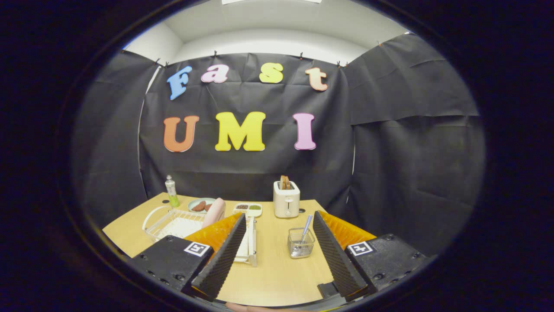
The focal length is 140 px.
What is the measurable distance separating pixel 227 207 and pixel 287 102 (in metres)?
0.87

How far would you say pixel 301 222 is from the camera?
57.4 cm

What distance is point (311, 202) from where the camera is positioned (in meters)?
0.80

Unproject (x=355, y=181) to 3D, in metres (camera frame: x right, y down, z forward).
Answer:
(0.571, 0.194, 0.942)

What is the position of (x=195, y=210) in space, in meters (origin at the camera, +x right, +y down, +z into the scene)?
(-0.436, 0.301, 0.571)

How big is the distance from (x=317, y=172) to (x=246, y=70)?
104.8cm

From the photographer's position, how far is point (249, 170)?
0.91 metres

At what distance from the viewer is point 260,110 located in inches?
35.27

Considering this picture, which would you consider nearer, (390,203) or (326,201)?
(390,203)

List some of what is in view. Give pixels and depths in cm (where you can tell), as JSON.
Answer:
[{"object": "pink plate", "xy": [214, 212]}, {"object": "small two-part tray", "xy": [247, 209], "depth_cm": 66.7}, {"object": "toaster", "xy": [286, 199], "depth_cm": 60.9}, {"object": "desk", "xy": [277, 277]}, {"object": "small wire basket", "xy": [300, 244]}, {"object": "white wire dish rack", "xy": [173, 223]}]

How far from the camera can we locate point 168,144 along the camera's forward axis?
776 millimetres

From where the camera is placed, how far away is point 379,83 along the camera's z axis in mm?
602

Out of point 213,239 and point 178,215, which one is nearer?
point 213,239

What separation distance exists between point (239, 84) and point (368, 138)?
40.24 inches

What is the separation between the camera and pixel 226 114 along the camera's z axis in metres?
0.86

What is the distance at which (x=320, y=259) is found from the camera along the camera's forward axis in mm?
312

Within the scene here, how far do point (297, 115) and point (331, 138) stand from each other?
0.32 meters

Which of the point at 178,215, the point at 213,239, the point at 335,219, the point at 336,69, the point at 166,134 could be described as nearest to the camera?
the point at 213,239
